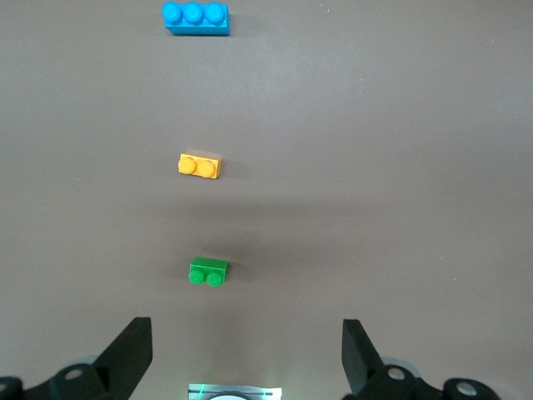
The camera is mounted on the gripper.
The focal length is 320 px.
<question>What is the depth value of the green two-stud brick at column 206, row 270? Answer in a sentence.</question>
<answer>Along the camera's viewing axis, the green two-stud brick at column 206, row 270 is 574 mm out.</answer>
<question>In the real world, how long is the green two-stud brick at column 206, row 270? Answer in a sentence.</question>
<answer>Tip to tip, the green two-stud brick at column 206, row 270 measures about 63 mm.</answer>
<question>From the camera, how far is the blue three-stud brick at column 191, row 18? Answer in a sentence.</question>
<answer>The picture puts the blue three-stud brick at column 191, row 18 at a depth of 471 mm.</answer>
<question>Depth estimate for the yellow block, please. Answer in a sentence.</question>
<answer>Along the camera's viewing axis, the yellow block is 529 mm out.</answer>
